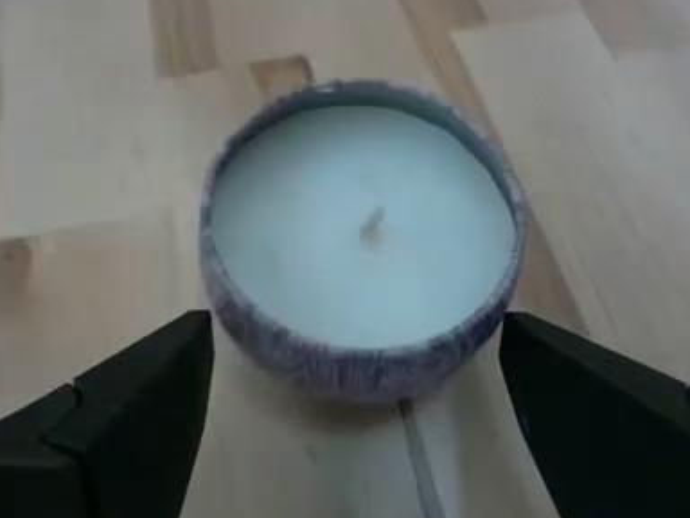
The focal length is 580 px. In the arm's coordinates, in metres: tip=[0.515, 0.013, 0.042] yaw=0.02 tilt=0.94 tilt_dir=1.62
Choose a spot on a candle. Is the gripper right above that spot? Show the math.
Candle: at (360, 247)
Going straight down, the gripper lands at: (360, 335)
Error right in the image ≈ -0.001 m
Error up in the image ≈ 0.010 m
Image right, in the arm's axes = (cos(yaw), sin(yaw)) = (cos(0.02), sin(0.02)) = (1.000, 0.020)
Image up, in the arm's axes = (-sin(yaw), cos(yaw)) = (-0.020, 1.000)
Move = error right · image right + error up · image up = -0.001 · (1.000, 0.020) + 0.010 · (-0.020, 1.000) = (-0.001, 0.010) m
Goal = tip + move = (0.515, 0.013) + (-0.001, 0.010) = (0.514, 0.023) m
Length of the move = √((-0.001)² + 0.010²) = 0.010 m
Lined up (within 0.02 m)? 0.010 < 0.02, so yes
